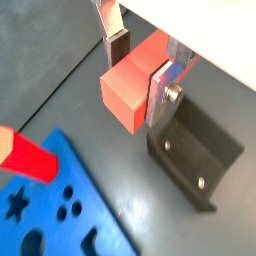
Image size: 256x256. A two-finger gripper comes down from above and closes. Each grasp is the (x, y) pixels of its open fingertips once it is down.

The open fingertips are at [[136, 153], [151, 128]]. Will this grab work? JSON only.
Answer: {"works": false, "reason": "off_balance"}

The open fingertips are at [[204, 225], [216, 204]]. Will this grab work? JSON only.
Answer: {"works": false, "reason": "off_balance"}

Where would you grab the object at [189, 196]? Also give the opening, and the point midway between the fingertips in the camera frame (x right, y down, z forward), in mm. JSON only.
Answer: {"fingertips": [[168, 184], [179, 168]], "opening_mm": 29, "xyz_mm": [83, 60, 264]}

